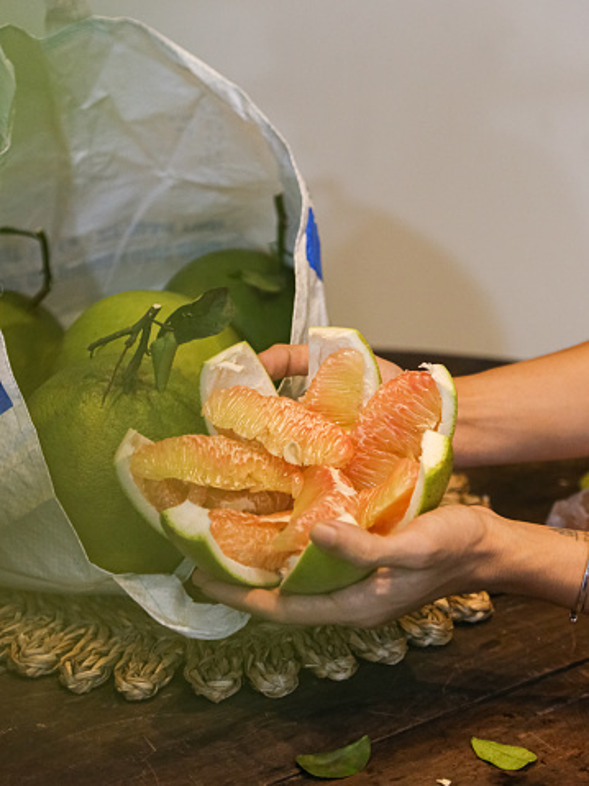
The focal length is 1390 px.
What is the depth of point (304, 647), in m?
0.820
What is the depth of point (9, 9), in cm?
104.7
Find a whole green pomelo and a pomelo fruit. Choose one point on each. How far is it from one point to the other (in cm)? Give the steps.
Whole green pomelo: pixel (94, 452), depth ≈ 80.3 cm
Pomelo fruit: pixel (319, 479), depth ≈ 77.6 cm
Gap in the image plane ≈ 13.0 cm
Depth gap = 80.3 - 77.6 = 2.7 cm
Distance = √(gap in the image plane² + depth gap²) = √(13.0² + 2.7²) = 13.3 cm
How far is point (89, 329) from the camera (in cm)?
91.3
